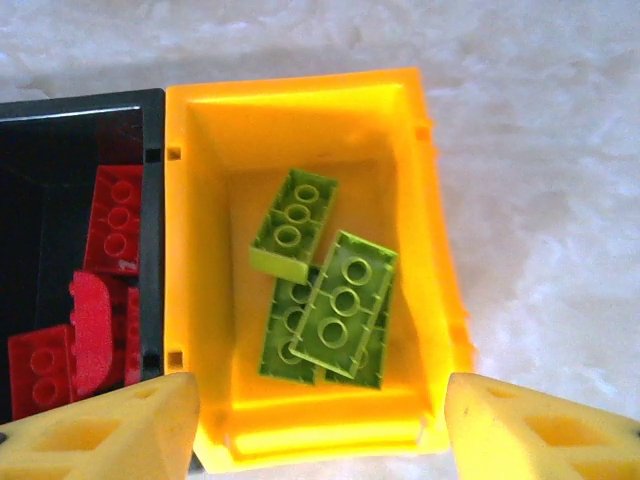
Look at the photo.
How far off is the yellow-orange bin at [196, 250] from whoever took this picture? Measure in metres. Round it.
about 0.18 metres
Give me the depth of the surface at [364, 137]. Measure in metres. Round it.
about 0.22 metres
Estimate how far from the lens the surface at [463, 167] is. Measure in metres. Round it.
about 0.26 metres
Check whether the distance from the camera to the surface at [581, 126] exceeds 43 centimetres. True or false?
false
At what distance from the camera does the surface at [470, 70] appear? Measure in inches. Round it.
about 11 inches
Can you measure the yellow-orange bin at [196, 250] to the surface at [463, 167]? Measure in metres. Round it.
about 0.18 metres
